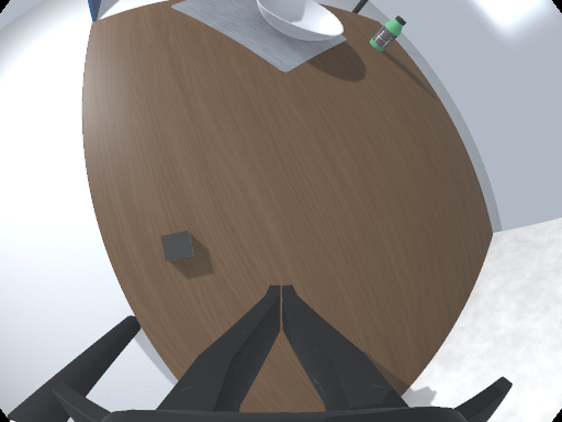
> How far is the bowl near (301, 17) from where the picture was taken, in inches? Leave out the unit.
13.7
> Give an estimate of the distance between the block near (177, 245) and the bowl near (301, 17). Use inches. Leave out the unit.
20.7
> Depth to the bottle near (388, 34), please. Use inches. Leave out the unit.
15.2
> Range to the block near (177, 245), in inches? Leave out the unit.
7.3
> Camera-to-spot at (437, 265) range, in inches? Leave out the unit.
13.2
